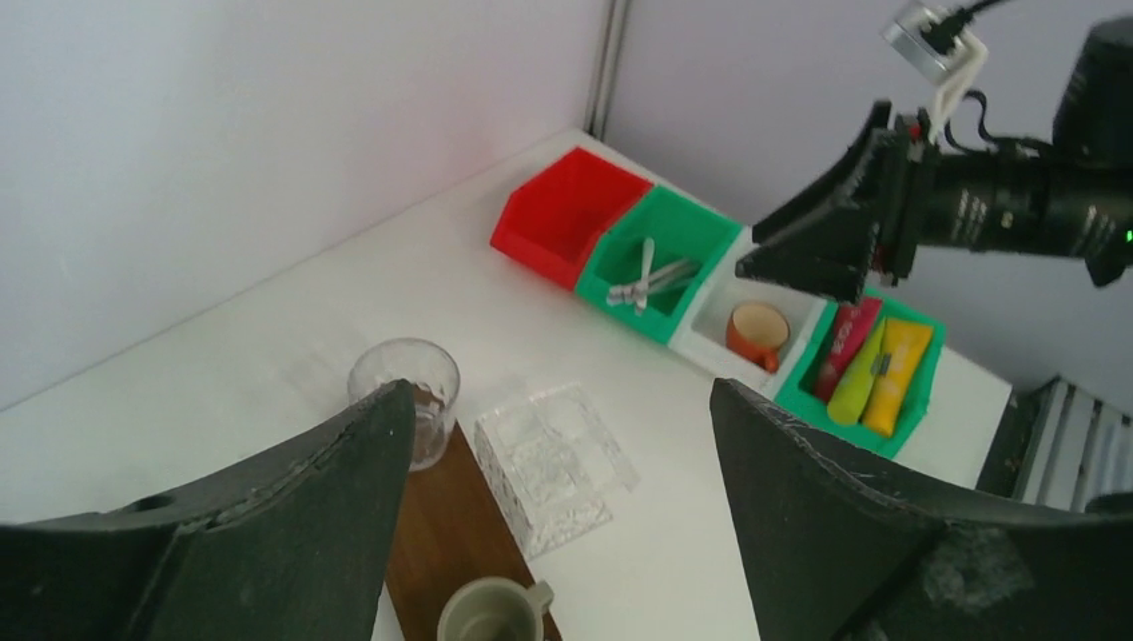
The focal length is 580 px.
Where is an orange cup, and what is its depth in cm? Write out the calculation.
Pixel: (756, 323)
Endpoints: (728, 324), (784, 343)
Apparent size = sqrt((784 - 728)**2 + (343 - 324)**2) = 59 px
Actual size ~ 6.0 cm
Distance from the camera = focal length * actual size / apparent size = 580 * 6.0 / 59 = 59.0 cm
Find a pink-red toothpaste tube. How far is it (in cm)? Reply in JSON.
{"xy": [855, 319], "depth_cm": 62.0}
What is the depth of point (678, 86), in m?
0.832
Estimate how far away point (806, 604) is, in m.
0.092
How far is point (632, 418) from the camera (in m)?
0.581
